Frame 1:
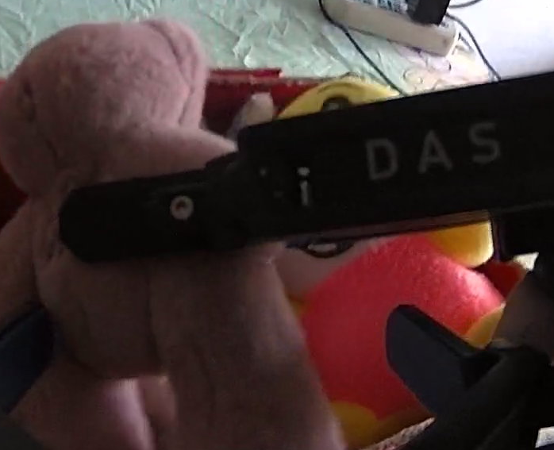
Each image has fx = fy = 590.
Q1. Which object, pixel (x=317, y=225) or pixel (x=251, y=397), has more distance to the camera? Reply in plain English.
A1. That would be pixel (x=251, y=397).

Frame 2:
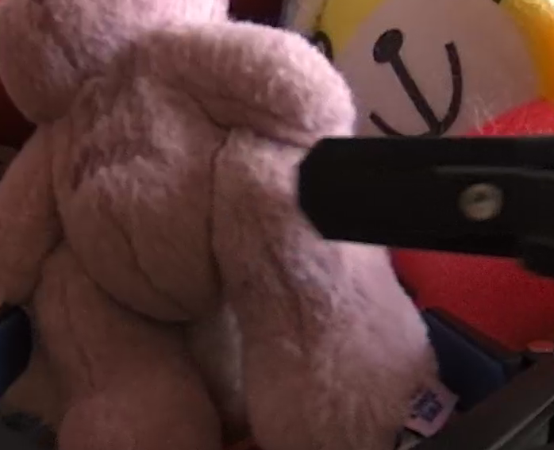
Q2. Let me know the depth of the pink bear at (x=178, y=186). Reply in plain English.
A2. Maybe 118 millimetres.

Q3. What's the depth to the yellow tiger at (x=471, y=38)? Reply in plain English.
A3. Close to 165 millimetres.

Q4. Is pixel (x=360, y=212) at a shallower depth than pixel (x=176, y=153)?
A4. yes

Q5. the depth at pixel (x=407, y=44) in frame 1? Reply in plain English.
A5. Maybe 685 millimetres.

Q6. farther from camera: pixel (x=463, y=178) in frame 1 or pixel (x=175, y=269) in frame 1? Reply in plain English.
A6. Farther: pixel (x=175, y=269) in frame 1

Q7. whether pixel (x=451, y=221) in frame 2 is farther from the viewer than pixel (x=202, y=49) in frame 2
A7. no

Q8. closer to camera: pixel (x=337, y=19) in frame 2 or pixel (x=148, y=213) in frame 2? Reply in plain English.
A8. Pixel (x=148, y=213) in frame 2 is closer.

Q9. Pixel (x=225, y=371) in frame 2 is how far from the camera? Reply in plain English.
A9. 127 millimetres.

